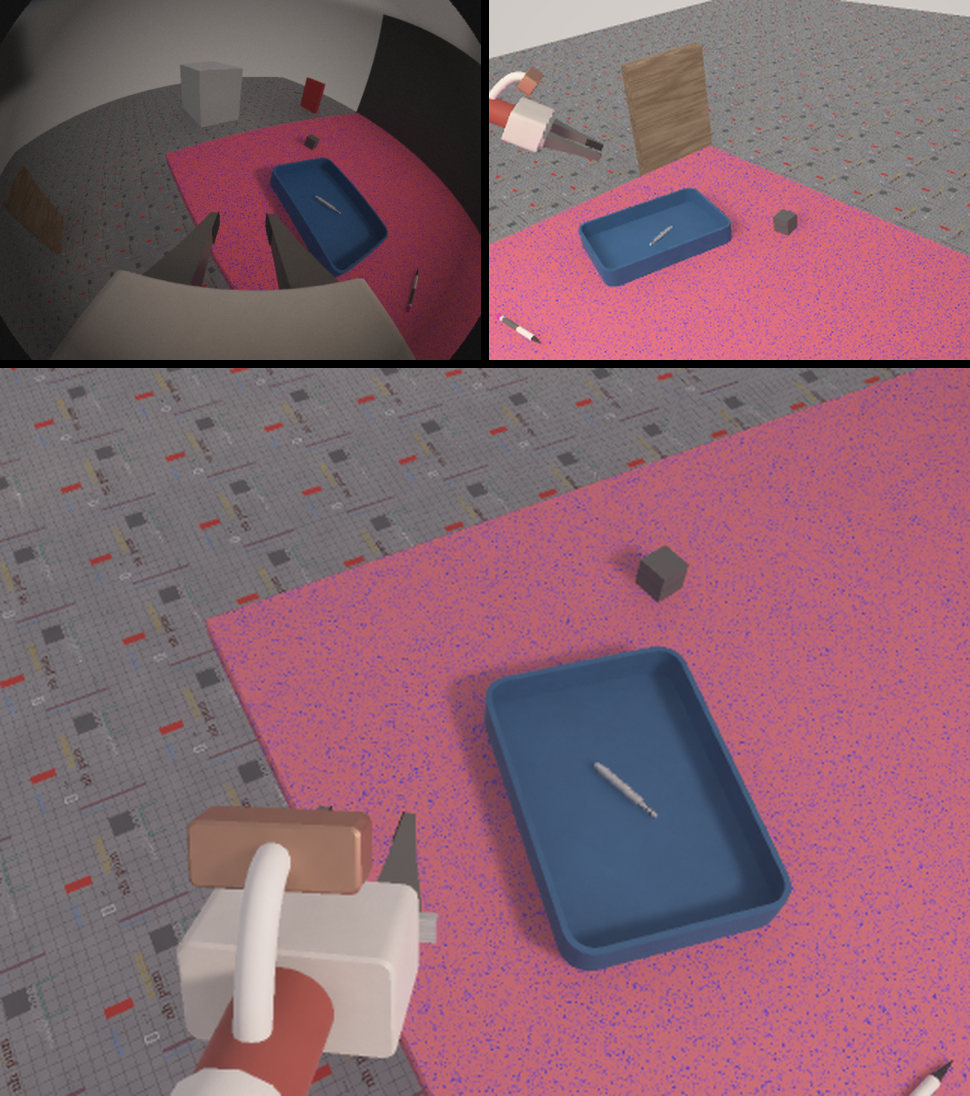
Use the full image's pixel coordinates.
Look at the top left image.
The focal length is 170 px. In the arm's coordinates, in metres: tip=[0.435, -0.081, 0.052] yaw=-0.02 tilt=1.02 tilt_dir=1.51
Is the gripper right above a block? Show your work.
Block: at (311, 142)
Where the gripper would land if lowered vertically: (236, 254)
Gap right in the image ≈ 0.166 m
Gap up in the image ≈ 0.262 m
Image right, in the arm's axes = (cos(yaw), sin(yaw)) = (cos(-0.02), sin(-0.02)) = (1.000, -0.020)
Image up, in the arm's axes = (-sin(yaw), cos(yaw)) = (0.020, 1.000)
Move = gap right × image right + gap up × image up = 0.166 × (1.000, -0.020) + 0.262 × (0.020, 1.000) = (0.171, 0.259) m
Goal = tip + move = (0.435, -0.081) + (0.171, 0.259) = (0.606, 0.178) m
Length of the move = √(0.171² + 0.259²) = 0.310 m
Lined up (within 0.02 m)? 0.310 ≥ 0.02, so no
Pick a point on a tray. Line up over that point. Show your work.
Tray: at (328, 224)
Where the gripper would land if lowered vertically: (236, 254)
Gap right in the image ≈ 0.143 m
Gap up in the image ≈ 0.048 m
Image right, in the arm's axes = (cos(yaw), sin(yaw)) = (cos(-0.02), sin(-0.02)) = (1.000, -0.020)
Image up, in the arm's axes = (-sin(yaw), cos(yaw)) = (0.020, 1.000)
Move = gap right × image right + gap up × image up = 0.143 × (1.000, -0.020) + 0.048 × (0.020, 1.000) = (0.144, 0.045) m
Goal = tip + move = (0.435, -0.081) + (0.144, 0.045) = (0.579, -0.036) m
Length of the move = √(0.144² + 0.045²) = 0.151 m
Lined up before the move (within 0.02 m)? 0.151 ≥ 0.02, so no
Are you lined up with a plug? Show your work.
Plug: at (326, 203)
Where the gripper would land if lowered vertically: (236, 254)
Gap right in the image ≈ 0.146 m
Gap up in the image ≈ 0.084 m
Image right, in the arm's axes = (cos(yaw), sin(yaw)) = (cos(-0.02), sin(-0.02)) = (1.000, -0.020)
Image up, in the arm's axes = (-sin(yaw), cos(yaw)) = (0.020, 1.000)
Move = gap right × image right + gap up × image up = 0.146 × (1.000, -0.020) + 0.084 × (0.020, 1.000) = (0.148, 0.081) m
Goal = tip + move = (0.435, -0.081) + (0.148, 0.081) = (0.583, 0.000) m
Length of the move = √(0.148² + 0.081²) = 0.169 m
Lined up (within 0.02 m)? 0.169 ≥ 0.02, so no
